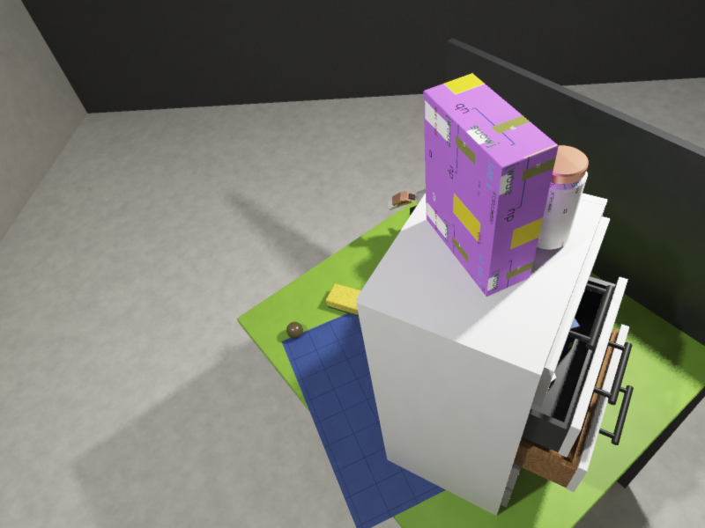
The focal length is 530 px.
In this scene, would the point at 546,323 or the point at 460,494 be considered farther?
the point at 460,494

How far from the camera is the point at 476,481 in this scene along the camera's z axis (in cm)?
94.8

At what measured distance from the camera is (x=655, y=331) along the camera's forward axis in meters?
1.240

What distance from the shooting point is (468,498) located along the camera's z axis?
40.90 inches

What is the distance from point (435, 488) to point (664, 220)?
72.8 centimetres

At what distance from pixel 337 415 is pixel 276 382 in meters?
1.108

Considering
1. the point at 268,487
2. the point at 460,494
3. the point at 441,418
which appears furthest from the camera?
the point at 268,487

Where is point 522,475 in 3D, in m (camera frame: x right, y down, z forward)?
(0.343, 0.428, 1.072)

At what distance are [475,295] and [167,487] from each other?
179.9 centimetres

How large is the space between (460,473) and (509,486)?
0.283ft

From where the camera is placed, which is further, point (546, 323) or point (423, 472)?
point (423, 472)

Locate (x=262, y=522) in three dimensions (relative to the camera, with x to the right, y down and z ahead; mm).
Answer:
(-324, 928, 1904)

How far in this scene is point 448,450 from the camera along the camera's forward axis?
2.960 ft

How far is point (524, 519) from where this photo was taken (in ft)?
3.346

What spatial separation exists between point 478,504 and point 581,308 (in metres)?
0.443

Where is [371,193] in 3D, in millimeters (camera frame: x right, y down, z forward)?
(105, -393, 2942)

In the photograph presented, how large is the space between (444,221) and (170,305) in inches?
85.24

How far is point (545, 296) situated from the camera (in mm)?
659

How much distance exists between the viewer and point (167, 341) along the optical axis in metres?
2.465

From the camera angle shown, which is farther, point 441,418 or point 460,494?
point 460,494

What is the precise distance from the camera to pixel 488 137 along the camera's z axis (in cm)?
54.0

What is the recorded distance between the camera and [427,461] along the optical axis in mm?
1001

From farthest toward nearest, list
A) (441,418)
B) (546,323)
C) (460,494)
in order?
(460,494), (441,418), (546,323)
